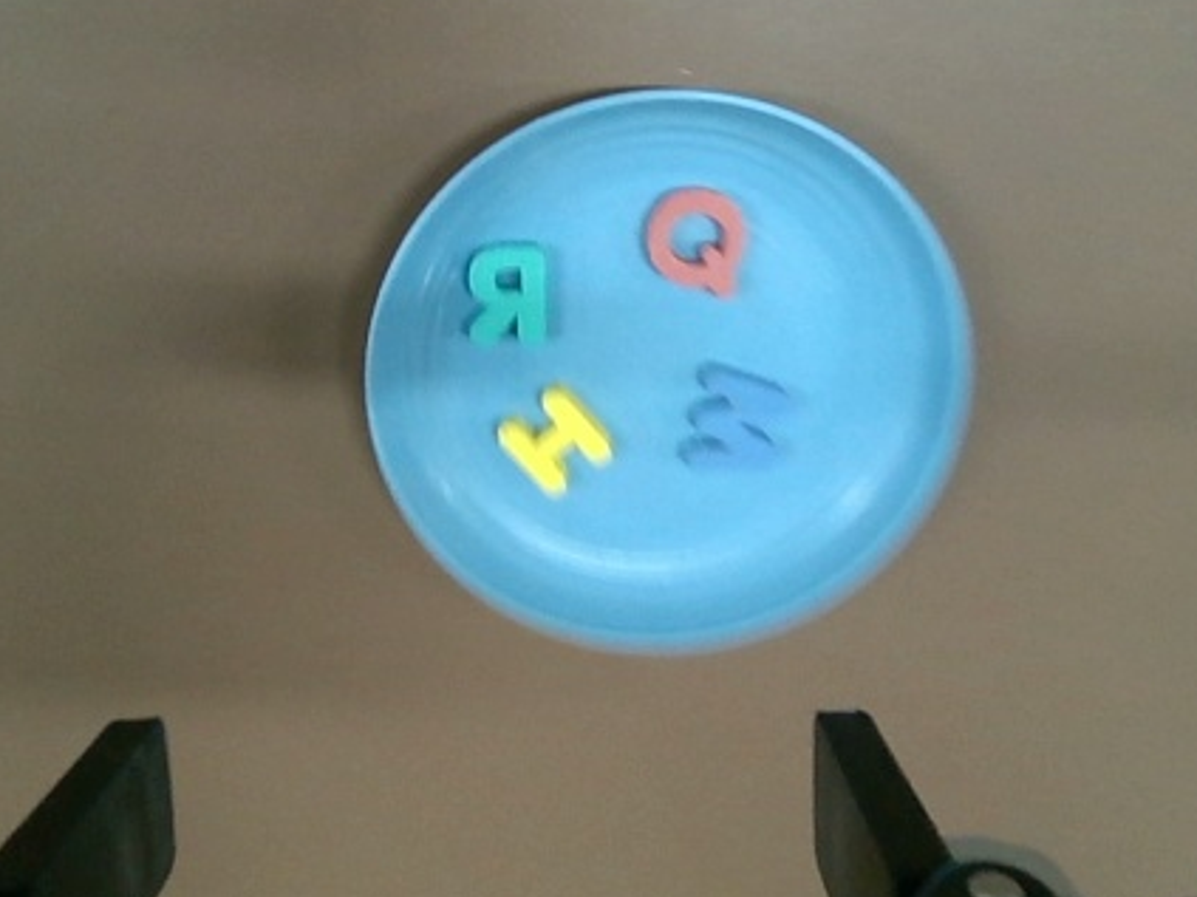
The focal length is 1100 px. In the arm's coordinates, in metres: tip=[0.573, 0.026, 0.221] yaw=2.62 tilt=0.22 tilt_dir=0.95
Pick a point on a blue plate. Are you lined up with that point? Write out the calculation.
Blue plate: at (847, 468)
Spot straight below the gripper: (541, 295)
Error right in the image ≈ 0.108 m
Error up in the image ≈ -0.065 m
Image right, in the arm's axes = (cos(yaw), sin(yaw)) = (cos(2.62), sin(2.62)) = (-0.867, 0.498)
Image up, in the arm's axes = (-sin(yaw), cos(yaw)) = (-0.498, -0.867)
Move = error right × image right + error up × image up = 0.108 × (-0.867, 0.498) + (-0.065) × (-0.498, -0.867) = (-0.061, 0.110) m
Goal = tip + move = (0.573, 0.026) + (-0.061, 0.110) = (0.512, 0.136) m
Distance to move = √((-0.061)² + 0.110²) = 0.126 m
Lined up (within 0.02 m)? 0.126 ≥ 0.02, so no
